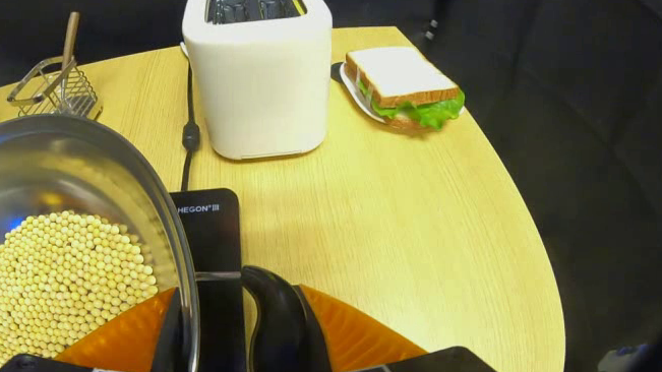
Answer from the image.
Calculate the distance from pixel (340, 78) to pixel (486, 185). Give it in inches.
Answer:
9.8 in.
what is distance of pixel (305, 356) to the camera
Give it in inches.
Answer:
3.7 in.
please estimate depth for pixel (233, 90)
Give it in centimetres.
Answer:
25.1 cm.
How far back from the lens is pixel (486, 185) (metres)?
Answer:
0.344 m.
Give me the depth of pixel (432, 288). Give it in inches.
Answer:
10.8 in.
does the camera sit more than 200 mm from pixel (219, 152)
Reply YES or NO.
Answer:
YES.
